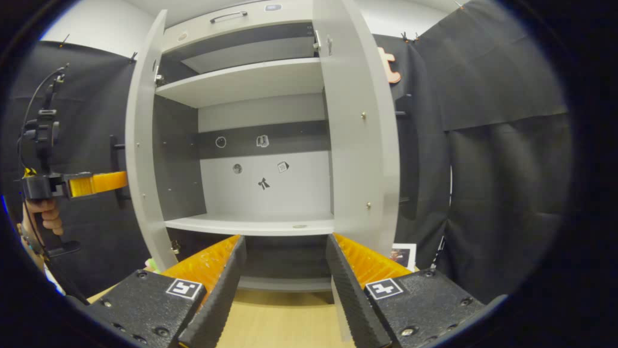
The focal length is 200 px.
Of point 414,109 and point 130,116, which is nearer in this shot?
point 130,116

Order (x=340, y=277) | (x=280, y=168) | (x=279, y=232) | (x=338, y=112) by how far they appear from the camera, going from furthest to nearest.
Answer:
(x=280, y=168) > (x=279, y=232) > (x=338, y=112) > (x=340, y=277)

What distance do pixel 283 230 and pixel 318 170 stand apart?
275mm

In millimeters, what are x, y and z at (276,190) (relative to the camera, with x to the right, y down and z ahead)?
(-103, 63, 615)

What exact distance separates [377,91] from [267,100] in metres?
0.528

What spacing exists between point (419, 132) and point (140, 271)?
0.980 metres

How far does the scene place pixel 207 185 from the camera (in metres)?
0.607

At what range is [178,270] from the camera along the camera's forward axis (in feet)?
0.262

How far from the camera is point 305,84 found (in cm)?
47.1

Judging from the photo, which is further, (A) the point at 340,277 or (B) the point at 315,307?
(B) the point at 315,307

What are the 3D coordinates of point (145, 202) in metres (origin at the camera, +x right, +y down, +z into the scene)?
(-0.355, 0.081, 0.308)

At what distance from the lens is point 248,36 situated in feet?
1.174

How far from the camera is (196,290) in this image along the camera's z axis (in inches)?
2.38

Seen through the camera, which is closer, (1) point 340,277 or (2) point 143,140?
(1) point 340,277

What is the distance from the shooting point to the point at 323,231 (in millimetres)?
389

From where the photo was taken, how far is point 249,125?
0.587 meters

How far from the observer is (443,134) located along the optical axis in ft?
2.561

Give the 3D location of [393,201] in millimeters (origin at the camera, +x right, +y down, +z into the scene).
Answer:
(63, 23, 131)

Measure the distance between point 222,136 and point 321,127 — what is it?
0.332 metres

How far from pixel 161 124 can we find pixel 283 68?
0.361 metres

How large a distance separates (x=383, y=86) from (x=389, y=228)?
12.0cm

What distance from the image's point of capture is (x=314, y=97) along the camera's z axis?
56.8 centimetres

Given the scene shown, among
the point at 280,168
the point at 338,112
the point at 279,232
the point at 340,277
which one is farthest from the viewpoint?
the point at 280,168
